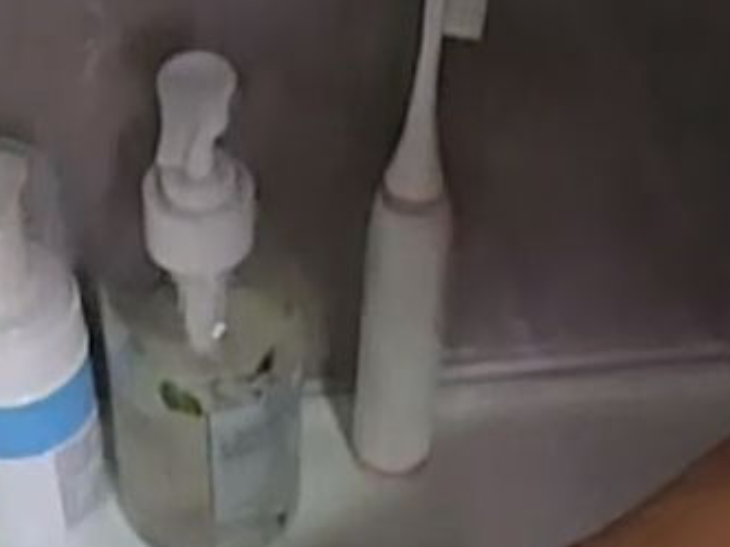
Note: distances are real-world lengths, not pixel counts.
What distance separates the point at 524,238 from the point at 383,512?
0.101m

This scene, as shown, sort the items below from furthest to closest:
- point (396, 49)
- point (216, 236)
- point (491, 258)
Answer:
point (491, 258), point (396, 49), point (216, 236)

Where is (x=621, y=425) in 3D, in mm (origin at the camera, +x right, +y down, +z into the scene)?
(89, 53, 583)

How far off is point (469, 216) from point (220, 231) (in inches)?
4.51

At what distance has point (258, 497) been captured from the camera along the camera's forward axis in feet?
1.654

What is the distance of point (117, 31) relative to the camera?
46.0 cm

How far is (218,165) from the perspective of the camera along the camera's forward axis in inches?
17.26

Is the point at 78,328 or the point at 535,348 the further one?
the point at 535,348

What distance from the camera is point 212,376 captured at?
1.502 ft

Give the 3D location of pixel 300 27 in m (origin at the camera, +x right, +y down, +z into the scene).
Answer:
(-0.019, -0.070, 0.472)

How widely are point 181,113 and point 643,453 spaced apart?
243 mm

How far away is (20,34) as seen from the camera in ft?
1.492

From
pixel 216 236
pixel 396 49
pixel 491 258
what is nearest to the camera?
pixel 216 236

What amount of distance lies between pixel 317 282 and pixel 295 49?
0.088 metres

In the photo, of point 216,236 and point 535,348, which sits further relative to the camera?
point 535,348

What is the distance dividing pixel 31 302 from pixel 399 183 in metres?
0.108

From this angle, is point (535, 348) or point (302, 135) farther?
point (535, 348)

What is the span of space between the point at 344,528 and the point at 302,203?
108 millimetres

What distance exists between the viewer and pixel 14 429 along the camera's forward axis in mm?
474

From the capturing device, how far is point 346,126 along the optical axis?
500mm

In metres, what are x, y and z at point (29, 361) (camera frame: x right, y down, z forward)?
(-0.095, 0.025, 0.465)

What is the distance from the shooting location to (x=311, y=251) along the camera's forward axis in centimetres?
52.5

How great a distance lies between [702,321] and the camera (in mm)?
574
